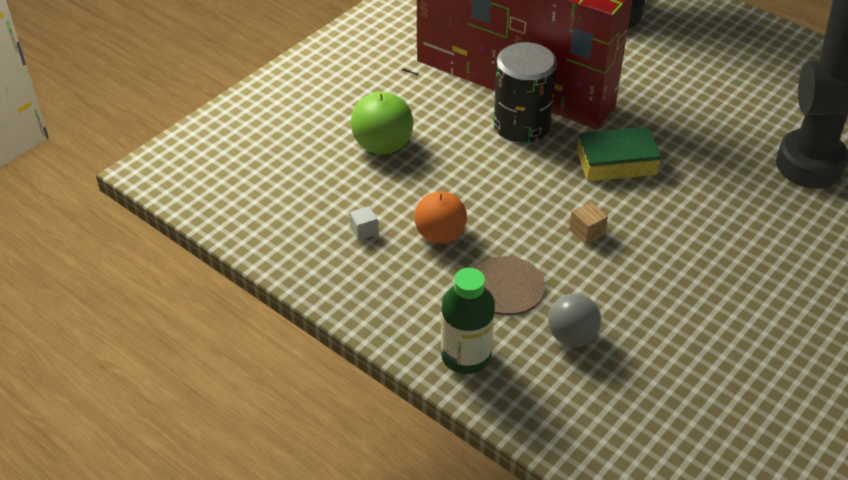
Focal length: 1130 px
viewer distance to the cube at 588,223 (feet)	4.3
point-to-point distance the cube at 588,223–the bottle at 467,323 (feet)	0.8
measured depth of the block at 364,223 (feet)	4.3
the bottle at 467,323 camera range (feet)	3.7
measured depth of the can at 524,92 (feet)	4.5
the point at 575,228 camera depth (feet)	4.3
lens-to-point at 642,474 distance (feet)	3.6
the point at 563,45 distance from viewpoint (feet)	4.6
